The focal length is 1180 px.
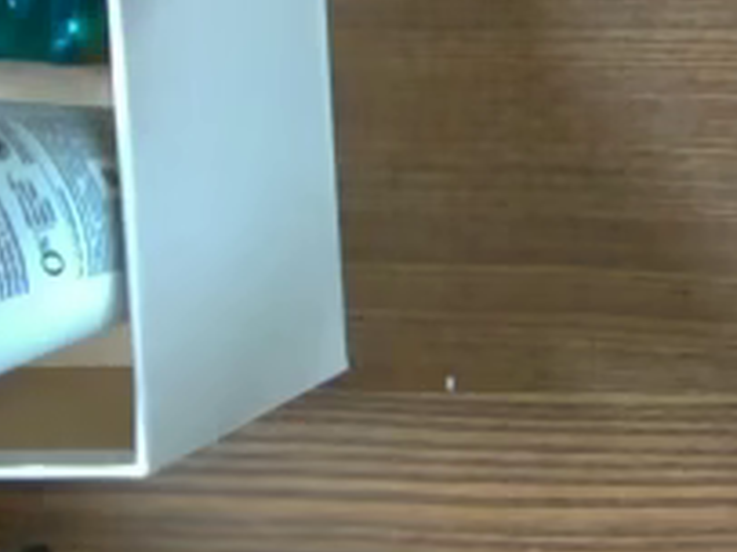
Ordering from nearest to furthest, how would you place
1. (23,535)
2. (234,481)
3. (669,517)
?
1. (669,517)
2. (234,481)
3. (23,535)

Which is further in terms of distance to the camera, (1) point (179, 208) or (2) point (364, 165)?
(2) point (364, 165)

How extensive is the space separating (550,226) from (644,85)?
0.151 ft

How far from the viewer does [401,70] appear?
327 millimetres

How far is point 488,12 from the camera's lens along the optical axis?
1.035 ft

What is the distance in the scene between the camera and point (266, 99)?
0.295 m

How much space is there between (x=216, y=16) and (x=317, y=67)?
56 mm

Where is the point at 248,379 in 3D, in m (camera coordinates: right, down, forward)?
(-0.026, 0.023, 0.287)

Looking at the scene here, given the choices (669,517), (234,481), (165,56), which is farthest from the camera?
(234,481)

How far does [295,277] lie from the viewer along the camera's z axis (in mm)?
310

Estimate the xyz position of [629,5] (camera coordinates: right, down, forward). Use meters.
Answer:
(0.069, -0.071, 0.301)

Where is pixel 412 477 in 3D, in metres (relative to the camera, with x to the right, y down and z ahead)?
(0.014, 0.056, 0.341)

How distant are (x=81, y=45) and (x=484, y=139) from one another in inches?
4.63

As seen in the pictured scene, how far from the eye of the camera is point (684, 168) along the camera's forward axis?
30.1 cm

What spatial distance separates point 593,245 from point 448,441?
0.069 meters

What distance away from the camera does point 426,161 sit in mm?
327

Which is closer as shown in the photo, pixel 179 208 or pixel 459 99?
pixel 179 208

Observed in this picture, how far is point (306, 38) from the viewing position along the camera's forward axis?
31.9 cm

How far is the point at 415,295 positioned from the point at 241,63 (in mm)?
86

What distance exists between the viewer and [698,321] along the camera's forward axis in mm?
305

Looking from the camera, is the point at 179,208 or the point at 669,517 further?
the point at 669,517

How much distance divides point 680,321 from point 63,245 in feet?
0.506

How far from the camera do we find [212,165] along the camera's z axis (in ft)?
0.883
